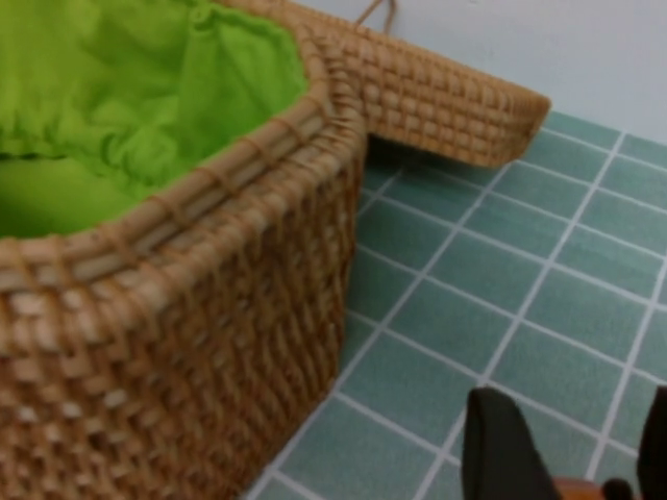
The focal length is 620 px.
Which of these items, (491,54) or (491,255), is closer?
(491,255)

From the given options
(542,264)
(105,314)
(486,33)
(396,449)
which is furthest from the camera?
(486,33)

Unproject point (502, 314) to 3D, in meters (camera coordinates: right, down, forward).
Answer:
(0.074, 0.024, 0.262)

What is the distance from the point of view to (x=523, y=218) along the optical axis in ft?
1.01

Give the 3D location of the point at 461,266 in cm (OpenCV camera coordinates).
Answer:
(6.2, 0.4, 28.3)

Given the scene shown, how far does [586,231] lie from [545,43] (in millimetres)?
122

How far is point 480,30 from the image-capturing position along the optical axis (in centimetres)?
37.7

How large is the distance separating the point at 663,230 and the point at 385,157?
142 mm

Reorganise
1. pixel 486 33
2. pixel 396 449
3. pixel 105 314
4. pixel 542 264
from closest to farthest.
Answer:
pixel 105 314, pixel 396 449, pixel 542 264, pixel 486 33

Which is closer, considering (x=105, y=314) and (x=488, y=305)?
(x=105, y=314)

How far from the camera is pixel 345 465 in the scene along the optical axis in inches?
8.27

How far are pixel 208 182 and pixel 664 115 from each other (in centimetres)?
30.2

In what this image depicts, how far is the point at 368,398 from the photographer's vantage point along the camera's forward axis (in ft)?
0.75

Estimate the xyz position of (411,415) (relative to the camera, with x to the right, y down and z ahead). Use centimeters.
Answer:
(3.1, 5.7, 22.5)

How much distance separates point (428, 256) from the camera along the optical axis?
287 millimetres

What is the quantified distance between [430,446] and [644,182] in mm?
206

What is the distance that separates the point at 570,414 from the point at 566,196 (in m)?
0.14

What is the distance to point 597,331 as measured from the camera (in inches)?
10.08

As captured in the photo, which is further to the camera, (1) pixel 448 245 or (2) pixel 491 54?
(2) pixel 491 54

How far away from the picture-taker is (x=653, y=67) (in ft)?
1.09

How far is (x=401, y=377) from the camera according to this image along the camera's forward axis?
237mm

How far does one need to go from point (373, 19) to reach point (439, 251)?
0.661ft

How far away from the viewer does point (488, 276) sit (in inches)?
10.95
